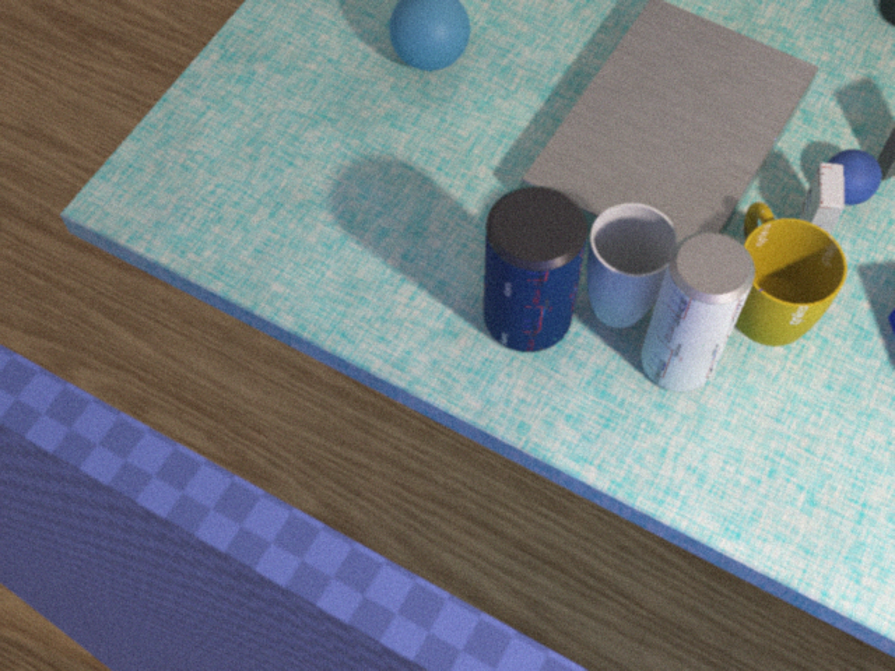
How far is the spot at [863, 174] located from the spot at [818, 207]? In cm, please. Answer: 6.3
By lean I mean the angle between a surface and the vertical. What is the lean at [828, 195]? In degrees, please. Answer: 88
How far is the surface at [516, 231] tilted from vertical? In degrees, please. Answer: 90
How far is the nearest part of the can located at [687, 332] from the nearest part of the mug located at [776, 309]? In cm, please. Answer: 2.1
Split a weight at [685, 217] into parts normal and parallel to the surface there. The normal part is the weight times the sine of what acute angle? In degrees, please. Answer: 90
